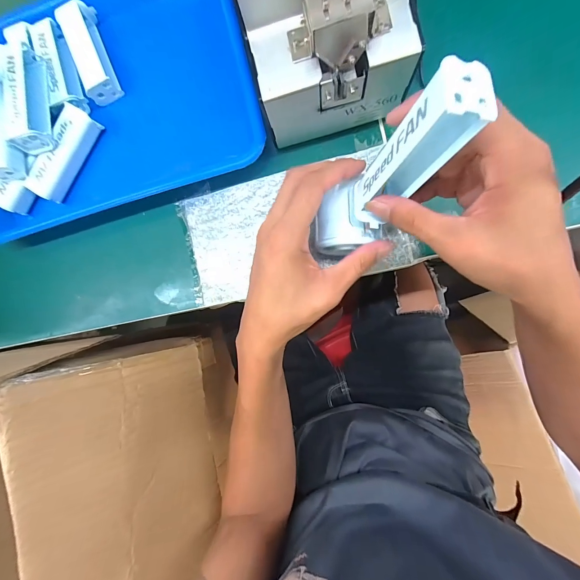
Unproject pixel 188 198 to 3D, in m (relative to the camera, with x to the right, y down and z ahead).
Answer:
(-0.110, -0.099, 0.306)

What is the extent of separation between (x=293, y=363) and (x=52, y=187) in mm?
452

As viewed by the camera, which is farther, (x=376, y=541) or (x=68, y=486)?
(x=376, y=541)

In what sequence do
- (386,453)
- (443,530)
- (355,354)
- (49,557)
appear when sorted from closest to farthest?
(49,557)
(443,530)
(386,453)
(355,354)

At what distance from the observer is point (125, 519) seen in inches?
9.89

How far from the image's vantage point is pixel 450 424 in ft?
1.331

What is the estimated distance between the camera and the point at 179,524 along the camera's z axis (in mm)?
282

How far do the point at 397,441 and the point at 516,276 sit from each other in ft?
0.912

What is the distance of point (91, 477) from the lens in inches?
9.46

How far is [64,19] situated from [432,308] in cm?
60.6

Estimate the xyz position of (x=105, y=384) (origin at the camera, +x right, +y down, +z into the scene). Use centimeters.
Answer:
(-17.1, 8.8, 26.3)

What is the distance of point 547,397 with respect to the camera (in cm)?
26.2

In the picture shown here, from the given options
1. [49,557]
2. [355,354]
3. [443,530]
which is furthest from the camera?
[355,354]

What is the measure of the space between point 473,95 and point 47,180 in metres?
0.385

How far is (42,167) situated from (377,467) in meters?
0.509

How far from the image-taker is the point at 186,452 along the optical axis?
0.307m

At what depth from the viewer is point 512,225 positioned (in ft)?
0.541

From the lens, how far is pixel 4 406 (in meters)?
0.217

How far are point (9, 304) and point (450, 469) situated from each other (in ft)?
1.930

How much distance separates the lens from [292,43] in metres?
0.212

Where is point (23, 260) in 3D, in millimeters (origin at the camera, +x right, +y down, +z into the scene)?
(-326, -37, 344)

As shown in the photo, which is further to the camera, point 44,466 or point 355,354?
point 355,354

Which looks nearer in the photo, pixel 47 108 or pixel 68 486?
pixel 68 486
